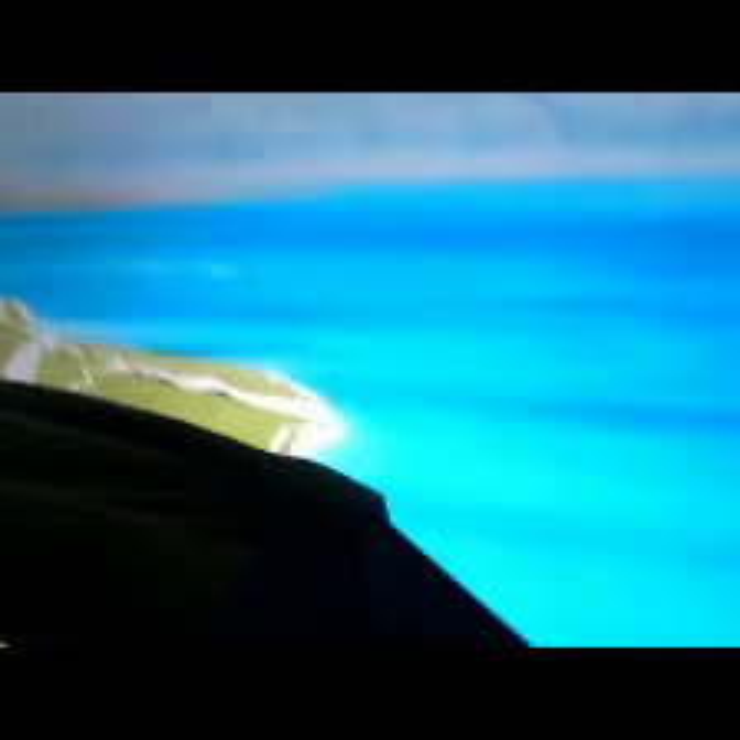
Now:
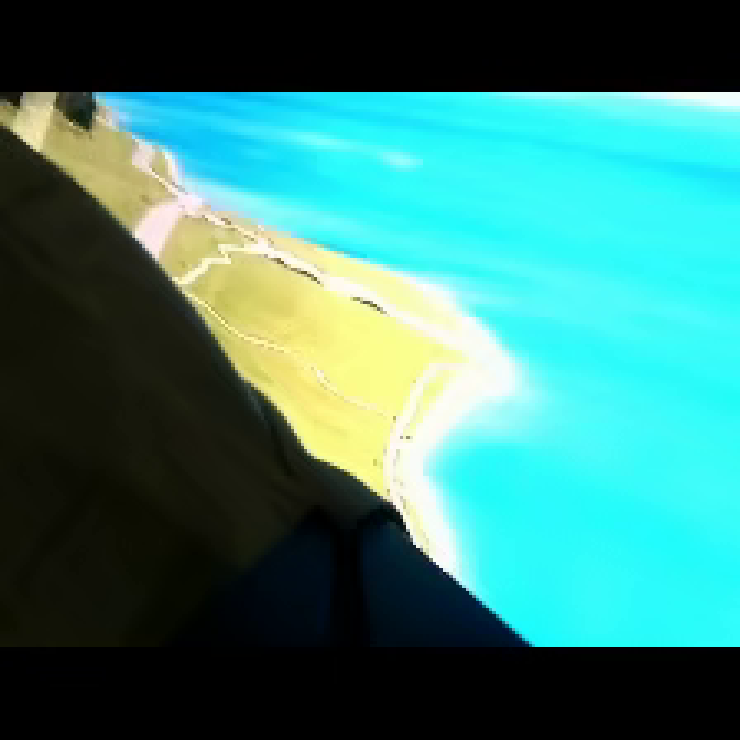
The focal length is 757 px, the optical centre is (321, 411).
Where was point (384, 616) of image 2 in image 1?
on the gripper
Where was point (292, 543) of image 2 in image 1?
on the gripper
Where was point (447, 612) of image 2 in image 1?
on the gripper
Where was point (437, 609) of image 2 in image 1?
on the gripper
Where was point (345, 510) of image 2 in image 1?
on the gripper
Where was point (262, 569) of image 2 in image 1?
on the gripper
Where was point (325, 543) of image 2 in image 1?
on the gripper
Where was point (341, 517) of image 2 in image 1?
on the gripper
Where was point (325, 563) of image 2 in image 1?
on the gripper
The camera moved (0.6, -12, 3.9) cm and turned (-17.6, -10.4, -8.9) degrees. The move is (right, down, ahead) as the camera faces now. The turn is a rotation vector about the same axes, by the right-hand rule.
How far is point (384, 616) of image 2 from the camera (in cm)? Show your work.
In image 1: it moves with the camera, so can't triangulate
Depth ≈ 11.1 cm
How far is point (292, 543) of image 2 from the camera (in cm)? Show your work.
In image 1: it moves with the camera, so can't triangulate
Depth ≈ 13.7 cm
